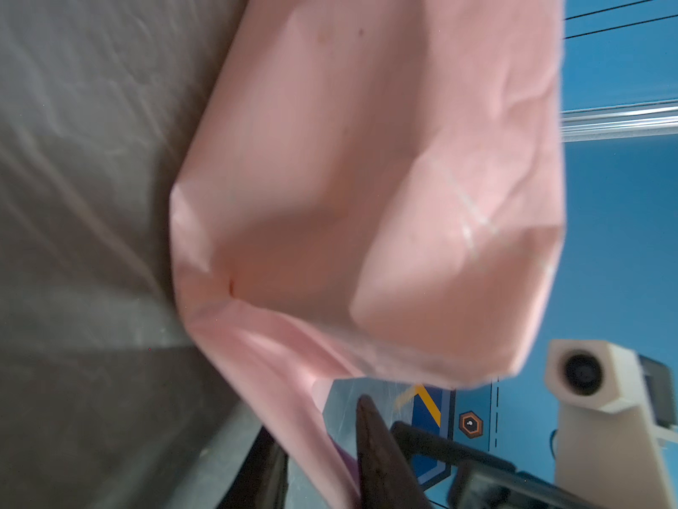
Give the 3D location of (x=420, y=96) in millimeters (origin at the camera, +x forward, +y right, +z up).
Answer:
(46, 13, 23)

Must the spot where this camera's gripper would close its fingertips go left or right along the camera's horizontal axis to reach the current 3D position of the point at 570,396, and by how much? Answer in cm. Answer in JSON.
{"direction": "right", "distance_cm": 13.2}

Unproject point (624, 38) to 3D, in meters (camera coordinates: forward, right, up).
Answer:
(0.482, 0.462, 0.327)

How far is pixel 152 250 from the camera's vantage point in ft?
0.216

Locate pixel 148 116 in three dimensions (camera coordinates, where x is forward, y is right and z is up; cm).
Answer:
(6.1, -4.2, 2.9)

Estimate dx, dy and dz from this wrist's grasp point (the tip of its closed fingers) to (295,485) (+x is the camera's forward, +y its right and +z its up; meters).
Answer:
(0.048, -0.016, -0.058)

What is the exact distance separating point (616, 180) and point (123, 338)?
84.2 cm

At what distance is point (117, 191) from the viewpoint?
5.7 cm

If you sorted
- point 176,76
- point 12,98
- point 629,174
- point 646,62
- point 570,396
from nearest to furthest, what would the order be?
point 12,98 < point 176,76 < point 570,396 < point 646,62 < point 629,174

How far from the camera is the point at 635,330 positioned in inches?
21.88

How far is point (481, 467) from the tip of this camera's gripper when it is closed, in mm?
60

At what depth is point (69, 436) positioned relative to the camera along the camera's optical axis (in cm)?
5.4

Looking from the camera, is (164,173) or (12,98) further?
(164,173)

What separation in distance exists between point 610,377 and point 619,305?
58.0 centimetres

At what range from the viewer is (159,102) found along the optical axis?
0.205 ft

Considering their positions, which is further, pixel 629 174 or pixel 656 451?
pixel 629 174

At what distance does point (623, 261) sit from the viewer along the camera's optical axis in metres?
0.584

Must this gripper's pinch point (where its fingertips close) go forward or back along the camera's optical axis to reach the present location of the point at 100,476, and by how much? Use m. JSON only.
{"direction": "back", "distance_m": 0.035}

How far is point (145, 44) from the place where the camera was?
0.059 metres

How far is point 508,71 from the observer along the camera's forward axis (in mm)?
46

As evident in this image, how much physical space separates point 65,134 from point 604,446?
23.2 cm

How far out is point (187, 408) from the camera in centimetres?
8.0

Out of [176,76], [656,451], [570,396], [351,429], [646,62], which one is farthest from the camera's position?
[646,62]

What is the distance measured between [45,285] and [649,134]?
90.6 cm

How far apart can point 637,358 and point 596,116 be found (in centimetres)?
68.5

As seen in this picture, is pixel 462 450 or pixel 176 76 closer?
pixel 176 76

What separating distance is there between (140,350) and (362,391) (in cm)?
20.1
